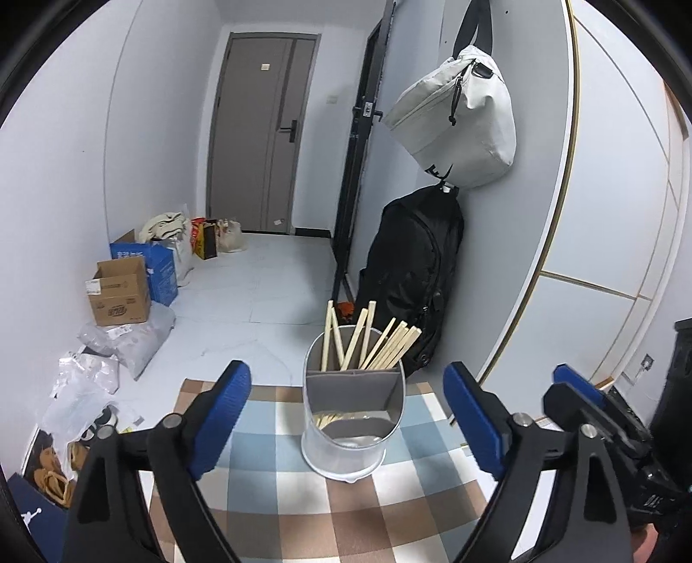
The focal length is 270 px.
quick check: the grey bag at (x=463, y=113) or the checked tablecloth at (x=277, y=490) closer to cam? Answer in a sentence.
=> The checked tablecloth sits closer.
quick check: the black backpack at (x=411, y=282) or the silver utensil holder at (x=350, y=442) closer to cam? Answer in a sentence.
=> The silver utensil holder sits closer.
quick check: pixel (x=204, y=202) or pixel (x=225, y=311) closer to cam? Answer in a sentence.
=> Pixel (x=225, y=311) sits closer.
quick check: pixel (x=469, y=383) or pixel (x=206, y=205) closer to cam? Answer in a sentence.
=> Pixel (x=469, y=383) sits closer.
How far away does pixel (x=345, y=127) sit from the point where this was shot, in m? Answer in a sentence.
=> The camera is 2.02 m from pixel (x=345, y=127).
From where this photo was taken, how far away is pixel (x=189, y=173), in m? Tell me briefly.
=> Close to 1.77 m.
